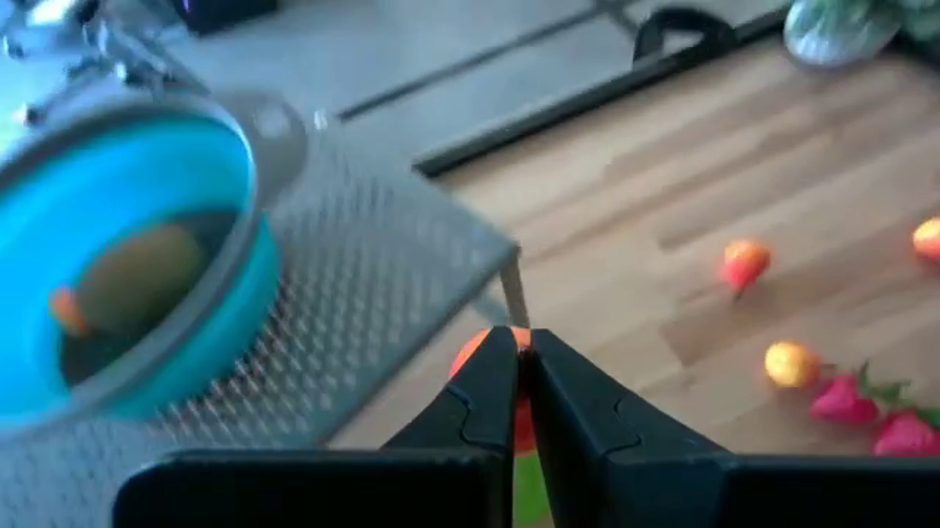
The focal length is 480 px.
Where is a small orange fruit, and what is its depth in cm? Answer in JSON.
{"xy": [790, 361], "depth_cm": 32.5}
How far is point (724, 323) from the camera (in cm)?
37.1
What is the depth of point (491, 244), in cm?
28.1
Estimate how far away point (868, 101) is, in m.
0.456
